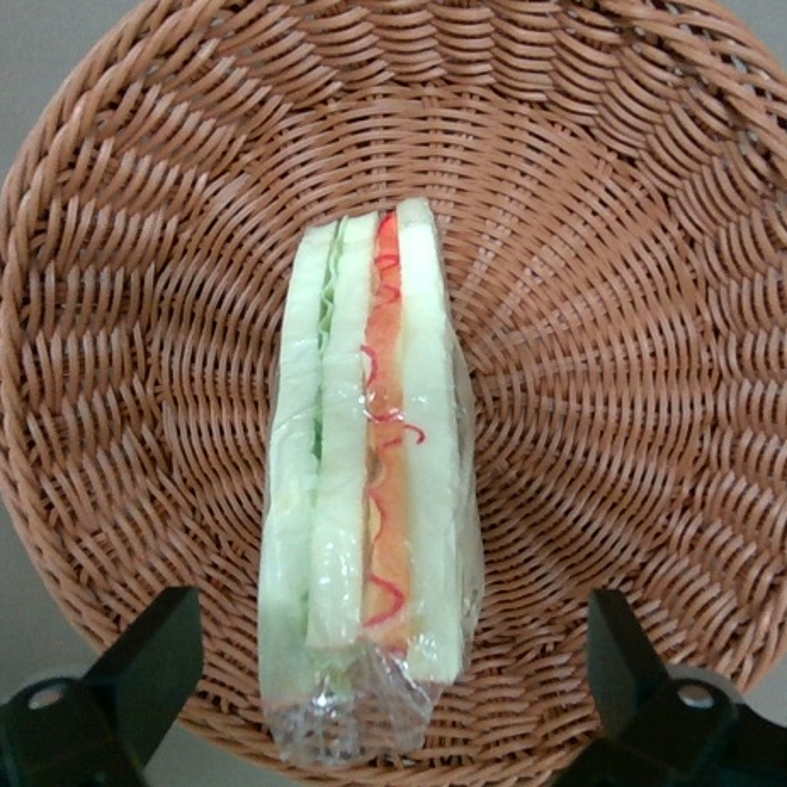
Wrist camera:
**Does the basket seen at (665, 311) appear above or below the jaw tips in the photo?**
The basket seen at (665, 311) appears above the jaw tips in the photo.

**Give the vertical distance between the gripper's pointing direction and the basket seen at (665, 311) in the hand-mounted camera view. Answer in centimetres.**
Looks like 6.6 cm up.

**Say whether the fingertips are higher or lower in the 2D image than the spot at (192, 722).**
In the 2D image, the fingertips appear higher than the spot at (192, 722).

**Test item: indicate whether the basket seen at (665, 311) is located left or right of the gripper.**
Right.

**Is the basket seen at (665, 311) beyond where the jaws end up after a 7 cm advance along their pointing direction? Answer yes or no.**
Yes

